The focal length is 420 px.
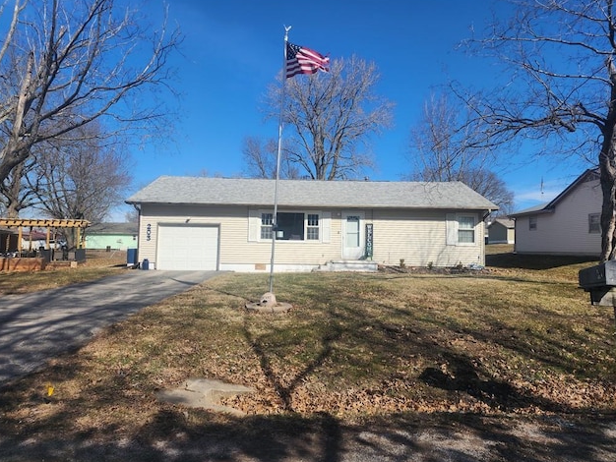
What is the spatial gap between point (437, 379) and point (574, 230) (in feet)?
68.0

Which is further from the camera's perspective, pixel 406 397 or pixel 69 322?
pixel 69 322

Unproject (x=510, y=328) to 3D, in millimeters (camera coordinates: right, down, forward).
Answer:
(3392, 1642, 7015)

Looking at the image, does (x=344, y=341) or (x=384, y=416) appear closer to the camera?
(x=384, y=416)

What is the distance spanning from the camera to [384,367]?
17.8ft

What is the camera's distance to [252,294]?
983 centimetres

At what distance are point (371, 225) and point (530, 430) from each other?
14.1m

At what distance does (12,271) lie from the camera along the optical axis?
16.6 m

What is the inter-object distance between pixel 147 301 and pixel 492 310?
729 centimetres

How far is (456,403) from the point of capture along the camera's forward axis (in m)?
4.63

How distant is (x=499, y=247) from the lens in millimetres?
41292

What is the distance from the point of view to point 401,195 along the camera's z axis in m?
19.0

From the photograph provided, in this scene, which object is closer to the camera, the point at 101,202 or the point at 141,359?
the point at 141,359

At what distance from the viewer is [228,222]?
689 inches

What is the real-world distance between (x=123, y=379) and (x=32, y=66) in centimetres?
504

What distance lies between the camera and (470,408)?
454 cm

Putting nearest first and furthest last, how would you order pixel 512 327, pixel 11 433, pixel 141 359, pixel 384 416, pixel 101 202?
pixel 11 433 → pixel 384 416 → pixel 141 359 → pixel 512 327 → pixel 101 202

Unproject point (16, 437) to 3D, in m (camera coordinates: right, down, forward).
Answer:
(-2.37, 1.68, 3.42)

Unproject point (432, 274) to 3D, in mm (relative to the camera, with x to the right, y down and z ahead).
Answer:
(4492, 1580, 15095)

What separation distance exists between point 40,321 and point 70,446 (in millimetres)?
4886

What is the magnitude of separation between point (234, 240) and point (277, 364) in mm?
12272

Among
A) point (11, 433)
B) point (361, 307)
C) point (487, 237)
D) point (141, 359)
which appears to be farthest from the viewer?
point (487, 237)

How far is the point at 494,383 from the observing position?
5131 millimetres
